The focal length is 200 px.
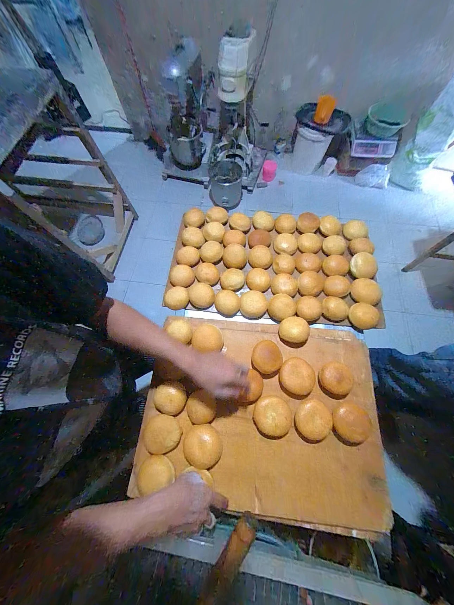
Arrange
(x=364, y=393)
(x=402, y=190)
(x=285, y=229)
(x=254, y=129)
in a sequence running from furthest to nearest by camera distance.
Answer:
(x=402, y=190) → (x=254, y=129) → (x=285, y=229) → (x=364, y=393)

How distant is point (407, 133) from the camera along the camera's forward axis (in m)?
1.665

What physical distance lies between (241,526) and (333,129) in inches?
95.13

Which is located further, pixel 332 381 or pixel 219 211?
pixel 219 211

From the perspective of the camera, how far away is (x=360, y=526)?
46.1 centimetres

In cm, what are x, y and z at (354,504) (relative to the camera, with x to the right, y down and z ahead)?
(30.2, 47.8, 47.8)

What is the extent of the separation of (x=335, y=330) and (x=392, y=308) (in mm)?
1346

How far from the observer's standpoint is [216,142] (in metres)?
1.743

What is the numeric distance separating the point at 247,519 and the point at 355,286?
658 mm

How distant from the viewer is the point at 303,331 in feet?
1.881

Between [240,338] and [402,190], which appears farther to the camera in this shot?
[402,190]

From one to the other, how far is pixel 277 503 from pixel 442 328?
1692mm

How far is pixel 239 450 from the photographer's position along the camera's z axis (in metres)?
0.512

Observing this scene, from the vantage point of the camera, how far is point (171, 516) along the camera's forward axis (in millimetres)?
337

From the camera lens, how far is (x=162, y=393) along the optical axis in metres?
0.528

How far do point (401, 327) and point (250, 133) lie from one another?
2.005 m

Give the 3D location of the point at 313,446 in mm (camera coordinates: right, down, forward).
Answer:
(224, 372, 523)

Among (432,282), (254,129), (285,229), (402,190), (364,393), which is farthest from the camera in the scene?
(402,190)

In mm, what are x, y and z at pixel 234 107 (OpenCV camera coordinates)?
(54, -1382, 1436)

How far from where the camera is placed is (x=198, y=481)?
38.7 cm

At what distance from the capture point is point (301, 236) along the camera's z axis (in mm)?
753

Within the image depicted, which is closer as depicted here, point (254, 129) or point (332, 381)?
point (332, 381)

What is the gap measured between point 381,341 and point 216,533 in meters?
1.728
